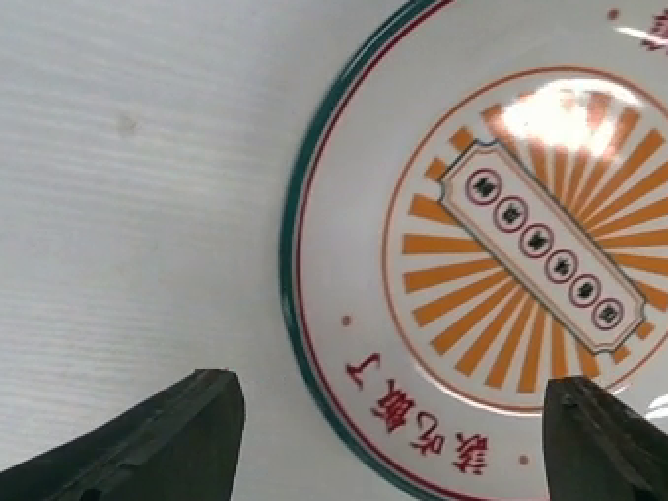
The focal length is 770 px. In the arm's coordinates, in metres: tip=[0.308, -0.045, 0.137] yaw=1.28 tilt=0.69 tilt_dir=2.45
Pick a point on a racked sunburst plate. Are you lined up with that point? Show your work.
Racked sunburst plate: pixel (564, 170)
Spot straight below the gripper: (304, 275)
Gap right in the image ≈ 0.090 m
Gap up in the image ≈ 0.030 m
Image right, in the arm's axes = (cos(yaw), sin(yaw)) = (cos(1.28), sin(1.28)) = (0.287, 0.958)
Image up, in the arm's axes = (-sin(yaw), cos(yaw)) = (-0.958, 0.287)
Move = gap right × image right + gap up × image up = 0.090 × (0.287, 0.958) + 0.030 × (-0.958, 0.287) = (-0.003, 0.095) m
New position = tip + move = (0.308, -0.045) + (-0.003, 0.095) = (0.305, 0.050) m
Distance to move = √((-0.003)² + 0.095²) = 0.095 m
Lined up (within 0.02 m)? 0.095 ≥ 0.02, so no
